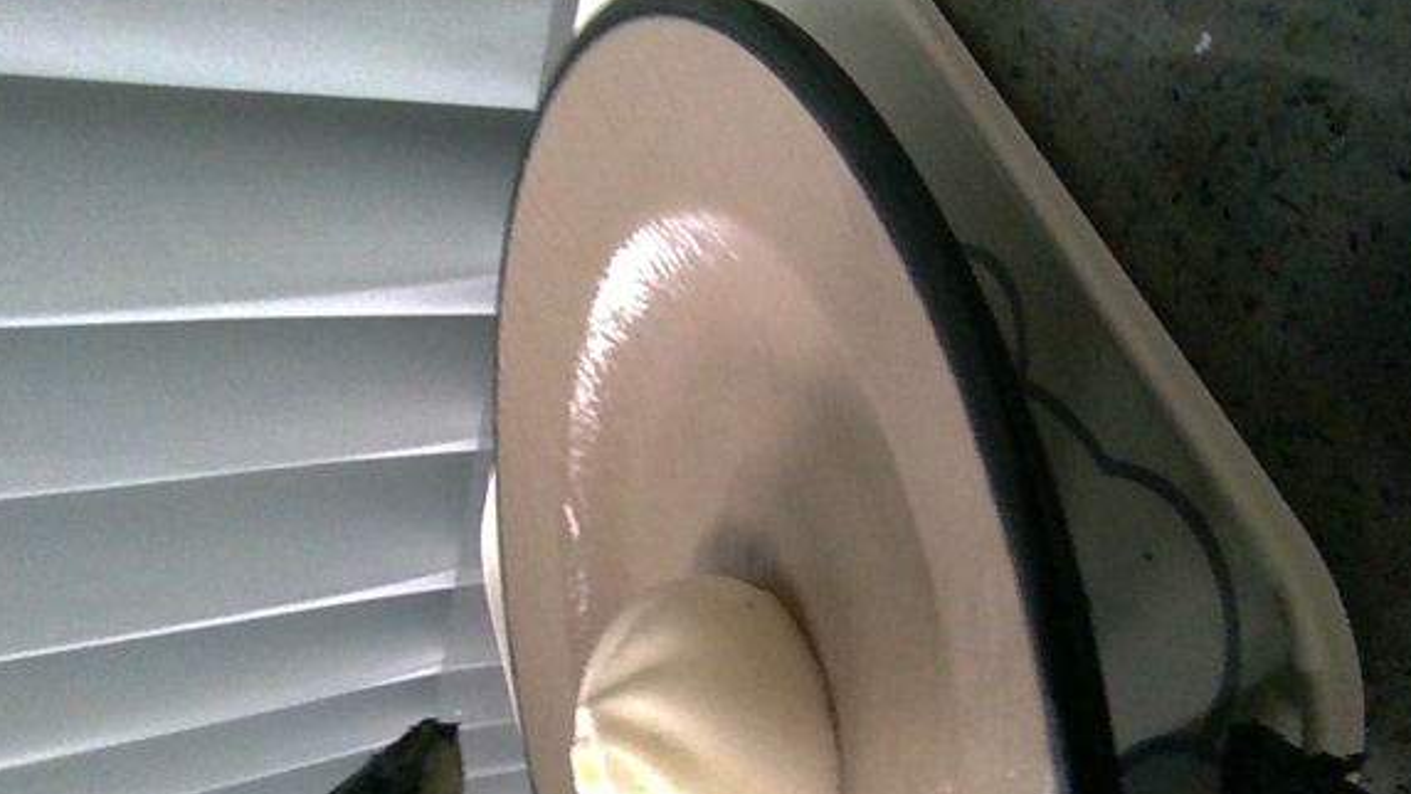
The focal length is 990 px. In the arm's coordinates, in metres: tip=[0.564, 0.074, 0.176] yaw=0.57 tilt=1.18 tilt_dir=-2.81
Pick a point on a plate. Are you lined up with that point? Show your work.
Plate: pixel (756, 383)
Spot straight below the gripper: (1209, 667)
Gap right in the picture ≈ -0.078 m
Gap up in the picture ≈ 0.025 m
Picture right, in the arm's axes = (cos(yaw), sin(yaw)) = (cos(0.57), sin(0.57)) = (0.842, 0.540)
Picture up, in the arm's axes = (-sin(yaw), cos(yaw)) = (-0.540, 0.842)
Move = gap right × picture right + gap up × picture up = -0.078 × (0.842, 0.540) + 0.025 × (-0.540, 0.842) = (-0.079, -0.021) m
Goal = tip + move = (0.564, 0.074) + (-0.079, -0.021) = (0.485, 0.053) m
Length of the move = √((-0.079)² + (-0.021)²) = 0.082 m
Lined up (within 0.02 m)? 0.082 ≥ 0.02, so no
